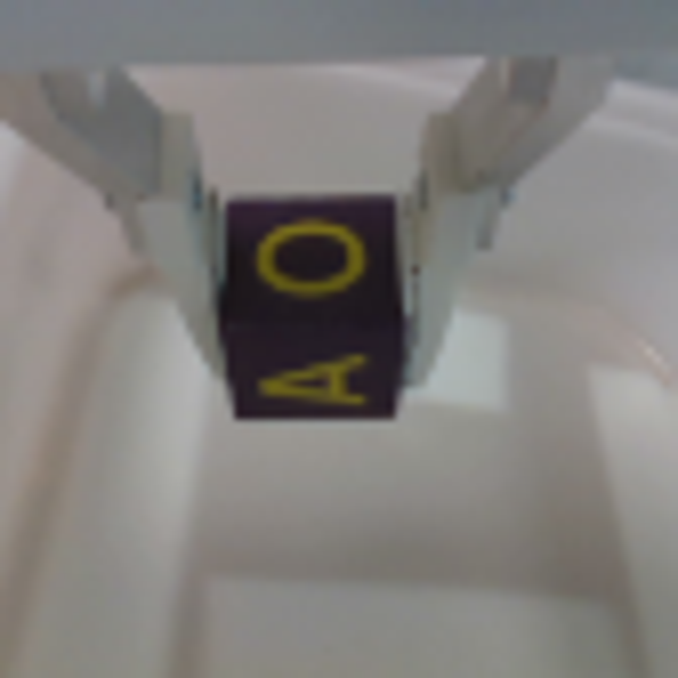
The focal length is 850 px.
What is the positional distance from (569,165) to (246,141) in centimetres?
12.9

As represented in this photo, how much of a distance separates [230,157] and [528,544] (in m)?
0.183

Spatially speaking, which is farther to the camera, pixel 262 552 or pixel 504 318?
pixel 504 318

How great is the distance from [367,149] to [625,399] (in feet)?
0.520

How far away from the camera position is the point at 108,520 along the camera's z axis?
0.281 meters

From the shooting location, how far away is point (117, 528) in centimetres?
28.0

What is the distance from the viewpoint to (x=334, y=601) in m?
0.283

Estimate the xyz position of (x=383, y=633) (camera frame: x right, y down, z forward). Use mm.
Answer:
(12, 97, 280)

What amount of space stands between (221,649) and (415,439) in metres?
0.109

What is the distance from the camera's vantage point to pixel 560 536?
0.321 metres

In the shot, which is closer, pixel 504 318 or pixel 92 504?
pixel 92 504

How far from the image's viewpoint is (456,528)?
0.311 meters

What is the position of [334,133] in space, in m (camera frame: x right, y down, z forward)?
(-0.005, -0.079, 0.322)

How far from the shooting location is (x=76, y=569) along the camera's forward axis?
10.56 inches

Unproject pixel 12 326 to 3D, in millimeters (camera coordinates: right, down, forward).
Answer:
(-110, -4, 282)

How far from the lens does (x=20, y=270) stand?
0.955ft

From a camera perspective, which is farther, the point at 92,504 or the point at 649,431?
the point at 649,431

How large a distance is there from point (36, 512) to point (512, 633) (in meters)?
0.163

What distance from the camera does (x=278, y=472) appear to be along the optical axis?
307 millimetres

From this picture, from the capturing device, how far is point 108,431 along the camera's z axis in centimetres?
30.0
